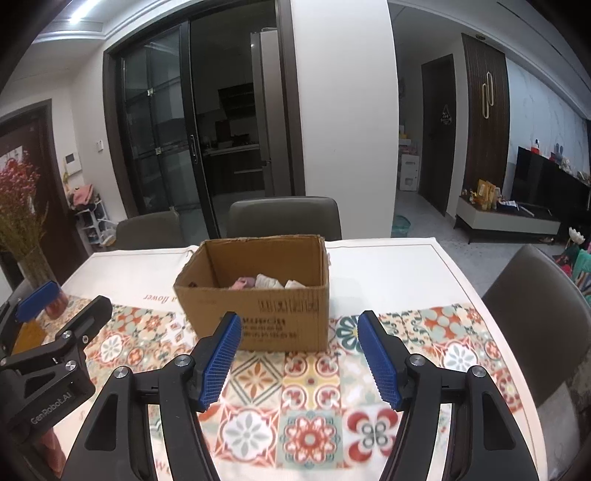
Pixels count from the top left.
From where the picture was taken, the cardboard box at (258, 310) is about 31 cm away.
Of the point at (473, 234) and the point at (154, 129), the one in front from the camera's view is the point at (154, 129).
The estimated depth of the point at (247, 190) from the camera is 336 cm.
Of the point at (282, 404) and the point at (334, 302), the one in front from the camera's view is the point at (282, 404).
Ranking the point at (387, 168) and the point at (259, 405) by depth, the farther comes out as the point at (387, 168).
